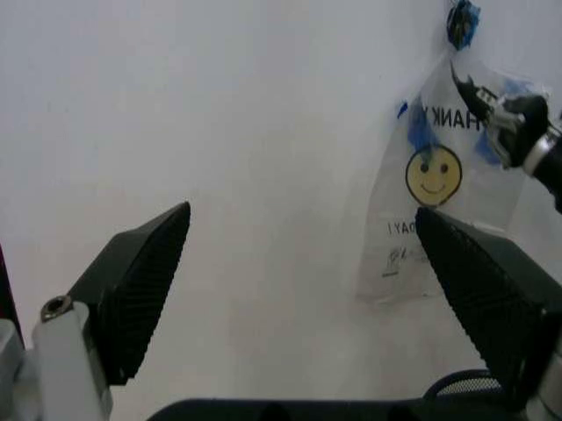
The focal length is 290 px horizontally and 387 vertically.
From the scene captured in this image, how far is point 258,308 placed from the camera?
547mm

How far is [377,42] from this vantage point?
1.548 ft

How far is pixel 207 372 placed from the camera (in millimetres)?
566

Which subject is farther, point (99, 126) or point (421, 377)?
point (421, 377)

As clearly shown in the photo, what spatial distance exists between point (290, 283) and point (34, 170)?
0.460 m

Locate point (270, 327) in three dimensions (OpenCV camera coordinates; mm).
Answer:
(-17, 169, 557)

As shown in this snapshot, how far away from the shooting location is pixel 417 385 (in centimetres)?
61.8

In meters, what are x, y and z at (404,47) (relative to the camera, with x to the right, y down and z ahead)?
(0.213, -0.210, 0.477)

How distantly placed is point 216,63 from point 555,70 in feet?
1.967

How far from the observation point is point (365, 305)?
567 millimetres

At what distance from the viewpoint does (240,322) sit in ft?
1.803

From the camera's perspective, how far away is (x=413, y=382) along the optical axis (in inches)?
24.21

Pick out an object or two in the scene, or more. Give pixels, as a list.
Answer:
- garbage bag (430, 203)

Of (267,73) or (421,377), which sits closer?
(267,73)

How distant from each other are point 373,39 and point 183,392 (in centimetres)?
60.9

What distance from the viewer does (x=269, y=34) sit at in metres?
0.455

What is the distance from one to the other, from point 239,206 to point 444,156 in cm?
38.4
